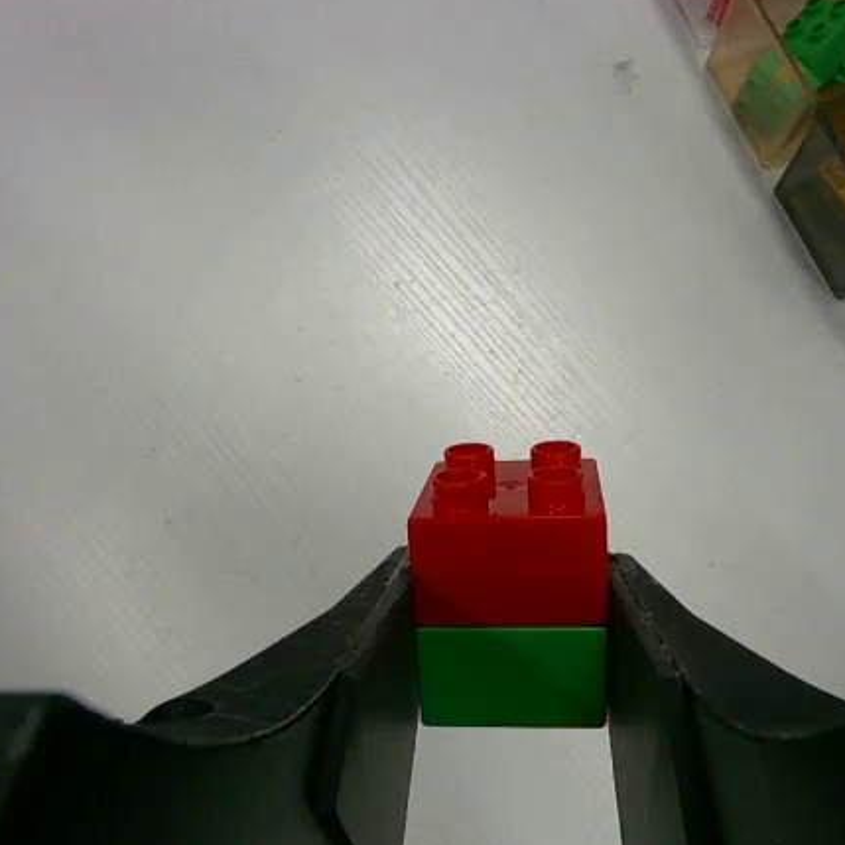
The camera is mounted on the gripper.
### The red lego near (507, 534) is the target. Which way does the green lego near (769, 101) have to move in the image to reach it, right or left?
Left

### If the green brick near (485, 676) were picked up and set down at the green lego near (769, 101), which way would it have moved across the image: left or right?
Right

### Is the red lego near (507, 534) over 14 mm across?
Yes

### which way does the green brick near (485, 676) move in the image to get to the green lego near (769, 101), up or down?
Up

### To get the red lego near (507, 534) onto the green lego near (769, 101), is the required image direction down or up?
Up

### Look at the green brick near (485, 676). Is the green lego near (769, 101) closer to the camera than that, or farther?
Farther

### Camera-relative depth: does the red lego near (507, 534) move closer or farther to get to the green lego near (769, 101)?
Farther

